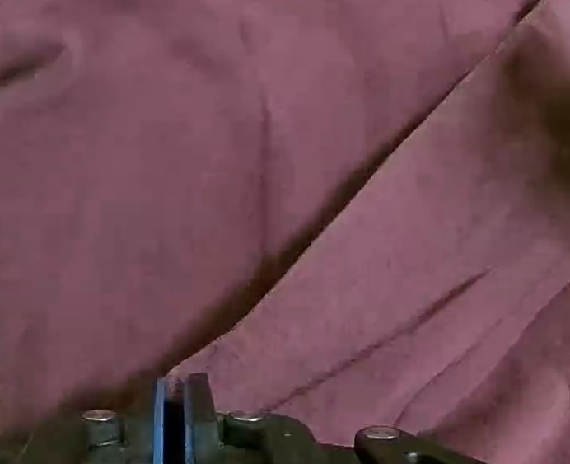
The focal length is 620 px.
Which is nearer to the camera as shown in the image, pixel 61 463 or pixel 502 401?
pixel 61 463

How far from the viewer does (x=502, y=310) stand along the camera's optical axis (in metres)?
0.24

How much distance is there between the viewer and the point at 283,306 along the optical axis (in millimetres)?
195

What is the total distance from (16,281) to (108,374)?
4.3 cm

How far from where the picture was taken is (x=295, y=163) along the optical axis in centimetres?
25.6

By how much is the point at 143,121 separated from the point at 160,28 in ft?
0.17

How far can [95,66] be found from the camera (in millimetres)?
235

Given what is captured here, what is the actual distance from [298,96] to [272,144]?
32 mm

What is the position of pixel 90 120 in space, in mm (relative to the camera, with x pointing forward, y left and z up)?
(223, 73, 43)

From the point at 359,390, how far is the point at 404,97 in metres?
0.15

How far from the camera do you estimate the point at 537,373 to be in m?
0.24

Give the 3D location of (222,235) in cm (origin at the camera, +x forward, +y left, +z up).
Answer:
(22.7, 2.3, -0.1)

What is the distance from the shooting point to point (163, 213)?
0.718 ft

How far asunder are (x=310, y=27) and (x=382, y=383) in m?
0.18

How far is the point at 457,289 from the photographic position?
0.23 metres

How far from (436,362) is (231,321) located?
0.248 feet

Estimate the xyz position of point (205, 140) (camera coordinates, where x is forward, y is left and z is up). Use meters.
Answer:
(0.240, 0.031, 0.036)

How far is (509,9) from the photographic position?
0.34 metres

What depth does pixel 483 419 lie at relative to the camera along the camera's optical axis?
8.55 inches

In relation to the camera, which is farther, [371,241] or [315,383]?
[371,241]

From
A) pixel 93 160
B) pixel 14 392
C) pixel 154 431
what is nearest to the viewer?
pixel 154 431

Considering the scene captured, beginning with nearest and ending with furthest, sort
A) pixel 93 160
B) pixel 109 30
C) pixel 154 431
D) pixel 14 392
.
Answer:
pixel 154 431
pixel 14 392
pixel 93 160
pixel 109 30

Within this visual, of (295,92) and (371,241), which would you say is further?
(295,92)
